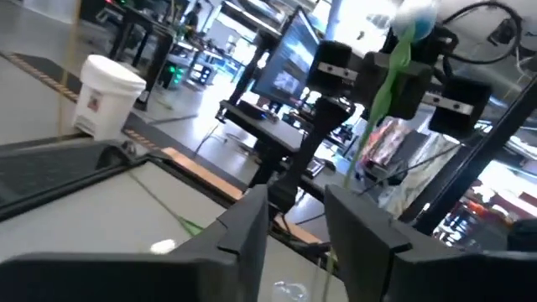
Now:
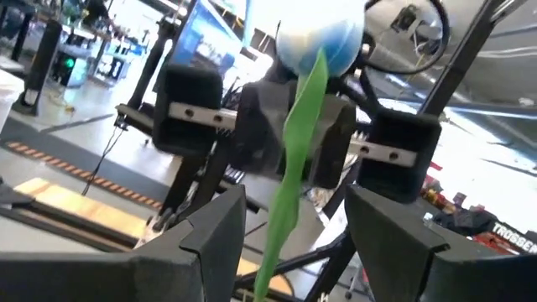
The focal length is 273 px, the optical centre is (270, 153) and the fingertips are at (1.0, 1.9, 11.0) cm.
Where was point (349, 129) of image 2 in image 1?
[426, 82]
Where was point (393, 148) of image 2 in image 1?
[456, 101]
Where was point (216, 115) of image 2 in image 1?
[345, 71]
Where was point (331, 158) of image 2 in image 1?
[411, 97]
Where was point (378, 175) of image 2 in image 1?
[444, 122]
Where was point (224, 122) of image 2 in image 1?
[349, 76]
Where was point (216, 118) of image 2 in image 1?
[345, 73]
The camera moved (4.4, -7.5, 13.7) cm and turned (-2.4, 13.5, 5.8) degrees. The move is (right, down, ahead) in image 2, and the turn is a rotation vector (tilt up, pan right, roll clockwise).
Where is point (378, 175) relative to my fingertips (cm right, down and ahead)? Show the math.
Match in image 1: (444, 122)
Lens distortion: small
Without the rotation = (444, 122) rotated by (2.4, -13.5, -5.8) degrees = (361, 102)
Shift in y = 102 - 175 = -73 px
Pixels from centre = 102 - 153 = -51 px
Depth = (focal length × move down - pixels from centre × move ahead) / shift = (273 × (-7.5) - (-51) × 13.7) / (-73) = (-2047.5 - (-698.7)) / (-73) = -1348.8 / (-73) = 18.5 cm
Right of the camera = (x - centre x) × depth / focal length = (378 - 270) × 18.5 / 273 = 7.3 cm
Down from the camera = (y - centre y) × depth / focal length = (175 - 153) × 18.5 / 273 = 1.5 cm
From the fingertips = (right, down, depth) - fingertips = (7.3, 1.5, 18.5) - (1.0, 1.9, 11.0) = (6.3, -0.4, 7.5) cm
Between the fingers? no
